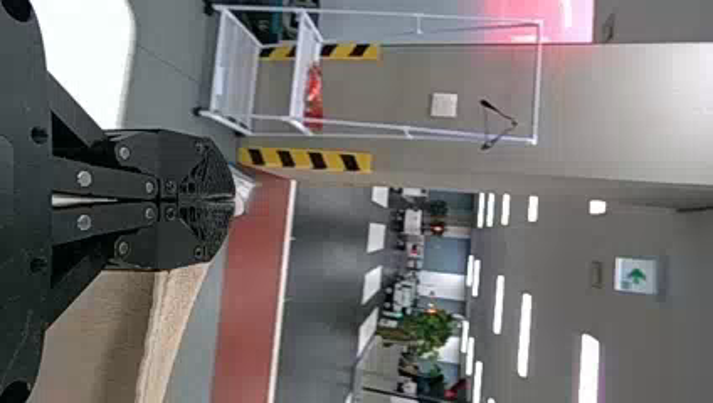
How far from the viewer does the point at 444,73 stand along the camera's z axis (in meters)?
1.91

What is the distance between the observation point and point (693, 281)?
7.065ft

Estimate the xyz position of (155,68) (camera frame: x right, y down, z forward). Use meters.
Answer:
(-0.838, -0.552, 1.507)

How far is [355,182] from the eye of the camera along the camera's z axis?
2.56 metres

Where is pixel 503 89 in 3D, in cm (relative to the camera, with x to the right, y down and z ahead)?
(74.2, -55.7, 183.0)

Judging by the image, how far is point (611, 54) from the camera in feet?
5.68

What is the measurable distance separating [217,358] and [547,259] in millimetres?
4496

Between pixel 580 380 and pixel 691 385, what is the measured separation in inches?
62.12

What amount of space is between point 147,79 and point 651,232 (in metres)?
3.28

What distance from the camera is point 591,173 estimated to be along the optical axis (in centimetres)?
170.6

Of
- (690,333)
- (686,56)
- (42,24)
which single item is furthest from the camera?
(690,333)

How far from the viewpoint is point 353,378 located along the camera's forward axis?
6179mm

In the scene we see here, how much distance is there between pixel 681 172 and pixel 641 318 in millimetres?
1567

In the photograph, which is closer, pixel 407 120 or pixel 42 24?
pixel 42 24

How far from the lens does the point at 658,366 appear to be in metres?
2.42

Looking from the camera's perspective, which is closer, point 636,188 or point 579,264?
point 636,188

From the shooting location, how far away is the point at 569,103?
5.743 ft

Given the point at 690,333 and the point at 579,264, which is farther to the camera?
the point at 579,264

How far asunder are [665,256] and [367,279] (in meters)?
4.90

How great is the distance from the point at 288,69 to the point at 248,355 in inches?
75.41

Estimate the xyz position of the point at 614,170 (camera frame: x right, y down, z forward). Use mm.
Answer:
(1205, -138, 1686)

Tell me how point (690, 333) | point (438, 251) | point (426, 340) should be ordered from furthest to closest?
point (438, 251), point (426, 340), point (690, 333)

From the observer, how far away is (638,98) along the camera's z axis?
5.539 ft
